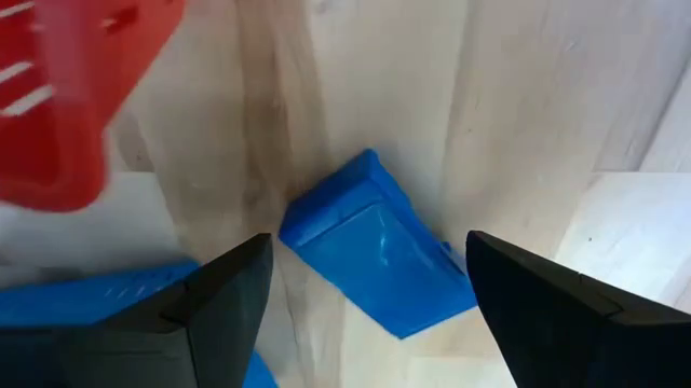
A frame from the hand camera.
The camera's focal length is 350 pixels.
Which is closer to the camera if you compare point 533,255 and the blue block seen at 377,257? Point 533,255 is closer to the camera.
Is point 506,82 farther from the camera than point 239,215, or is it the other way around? Point 239,215 is the more distant one.
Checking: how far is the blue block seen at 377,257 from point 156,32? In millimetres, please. Close to 81 mm.
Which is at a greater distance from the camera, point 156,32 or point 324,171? Point 324,171, I'd say.
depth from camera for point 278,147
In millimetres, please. Looks like 109 mm.
